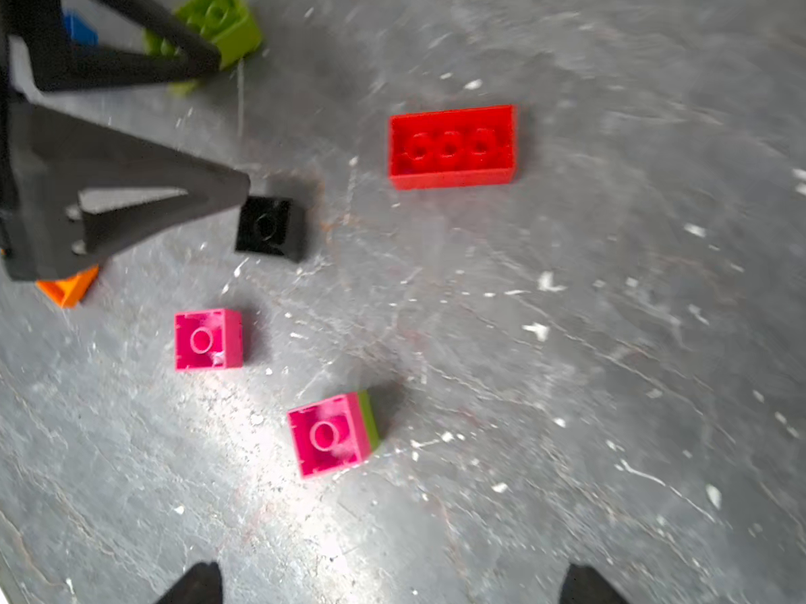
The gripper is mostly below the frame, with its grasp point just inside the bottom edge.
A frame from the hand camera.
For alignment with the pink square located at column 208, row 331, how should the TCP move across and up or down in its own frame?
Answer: 11 cm left, 3 cm down
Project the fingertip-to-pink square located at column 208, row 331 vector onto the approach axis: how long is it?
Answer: 16 cm
